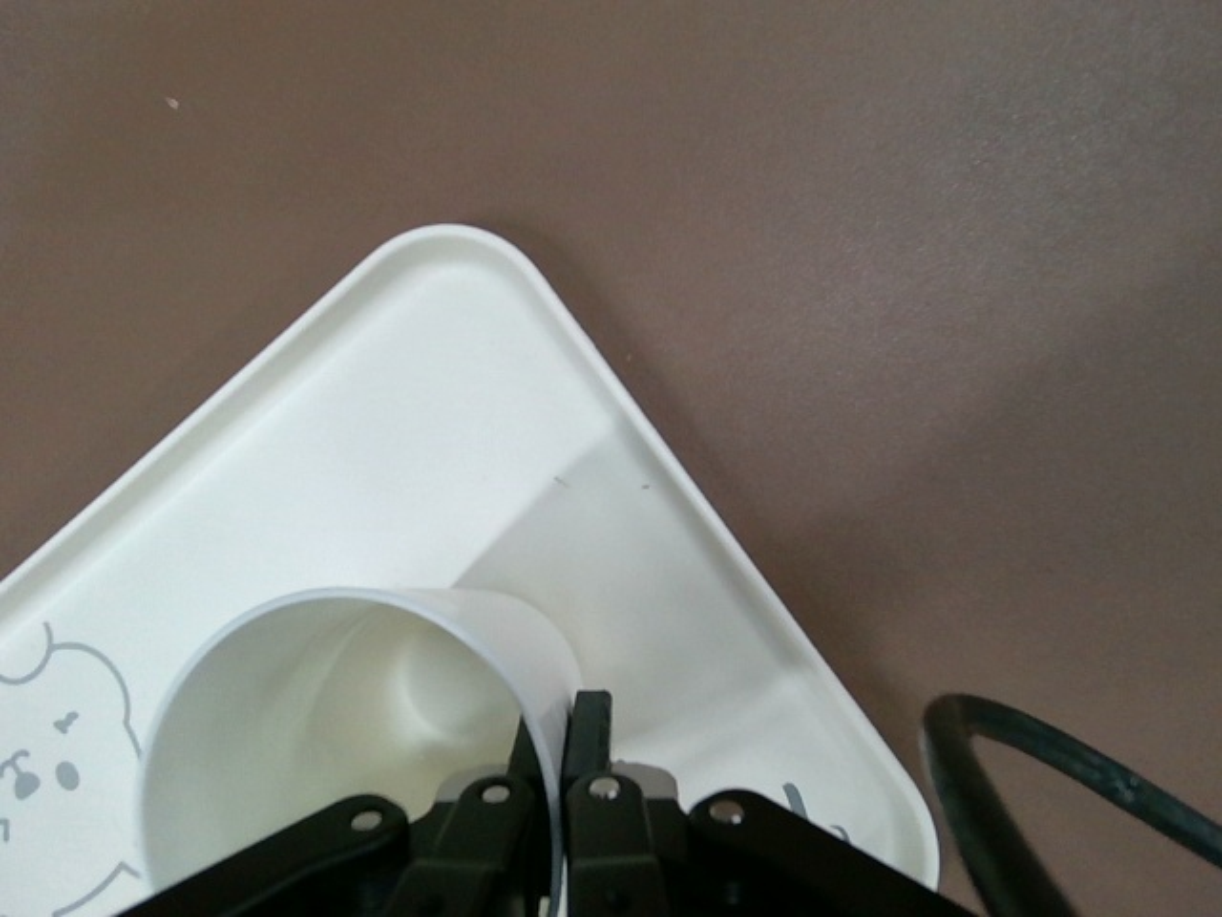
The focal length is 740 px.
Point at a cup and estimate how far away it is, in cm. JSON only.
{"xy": [333, 696], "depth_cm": 17.6}
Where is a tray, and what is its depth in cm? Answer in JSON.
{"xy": [434, 430], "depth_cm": 20.8}
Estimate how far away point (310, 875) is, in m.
0.098
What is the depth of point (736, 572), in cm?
19.2
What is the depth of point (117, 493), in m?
0.215
